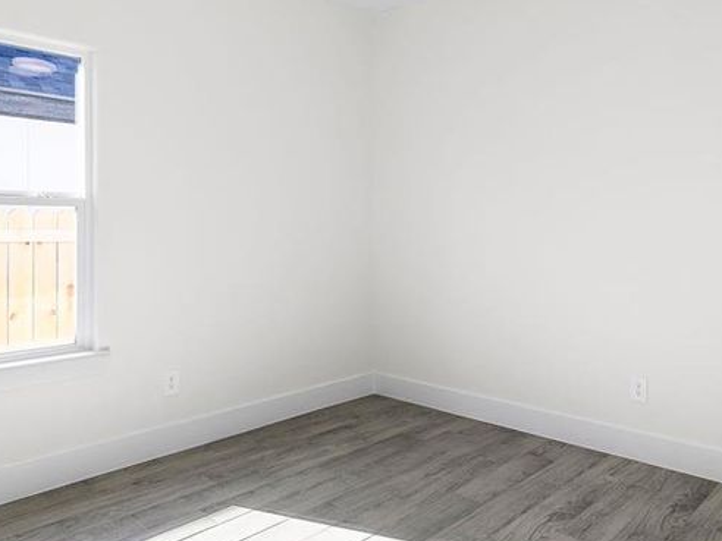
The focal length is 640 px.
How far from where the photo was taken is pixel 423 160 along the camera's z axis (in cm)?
418

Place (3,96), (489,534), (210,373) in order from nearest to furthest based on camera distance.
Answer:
(489,534) → (3,96) → (210,373)

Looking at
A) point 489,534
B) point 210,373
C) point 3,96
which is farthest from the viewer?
point 210,373

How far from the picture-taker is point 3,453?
3083mm

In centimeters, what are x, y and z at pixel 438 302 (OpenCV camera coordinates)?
(52, 21, 415)

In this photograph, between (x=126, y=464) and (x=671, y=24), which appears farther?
(x=126, y=464)

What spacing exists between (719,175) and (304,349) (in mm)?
2662

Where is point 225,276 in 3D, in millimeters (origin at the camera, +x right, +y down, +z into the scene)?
(-744, 23, 3789)

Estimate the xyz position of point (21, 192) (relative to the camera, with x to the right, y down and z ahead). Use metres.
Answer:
(-1.51, -0.36, 3.13)

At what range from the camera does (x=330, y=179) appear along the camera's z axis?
4.31 metres

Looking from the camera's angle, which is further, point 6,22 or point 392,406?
point 392,406

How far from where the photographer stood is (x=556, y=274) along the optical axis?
3.47 metres

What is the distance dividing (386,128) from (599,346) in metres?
2.10

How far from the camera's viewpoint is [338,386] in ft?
14.4

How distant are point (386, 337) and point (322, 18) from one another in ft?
7.21

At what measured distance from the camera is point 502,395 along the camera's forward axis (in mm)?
3802

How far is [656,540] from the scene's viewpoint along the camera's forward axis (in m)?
2.40

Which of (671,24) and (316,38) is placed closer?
(671,24)

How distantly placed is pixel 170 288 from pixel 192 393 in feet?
1.95

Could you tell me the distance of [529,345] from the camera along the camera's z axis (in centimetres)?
364

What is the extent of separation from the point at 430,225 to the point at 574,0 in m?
1.64

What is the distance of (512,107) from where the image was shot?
3.62m

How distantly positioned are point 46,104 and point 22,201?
469mm
